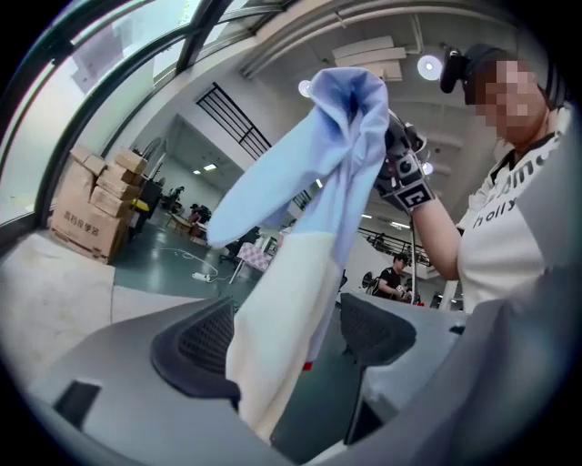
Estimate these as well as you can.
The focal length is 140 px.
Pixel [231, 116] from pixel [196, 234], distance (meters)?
Roughly 3.41 m in a straight line.
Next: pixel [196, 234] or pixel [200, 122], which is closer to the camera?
Pixel [200, 122] is nearer the lens.
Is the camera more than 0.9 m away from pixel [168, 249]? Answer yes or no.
yes
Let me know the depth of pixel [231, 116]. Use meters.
Approximately 2.95 m.
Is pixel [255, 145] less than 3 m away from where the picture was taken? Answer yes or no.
no
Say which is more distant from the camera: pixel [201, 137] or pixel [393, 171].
Pixel [201, 137] sits farther back.
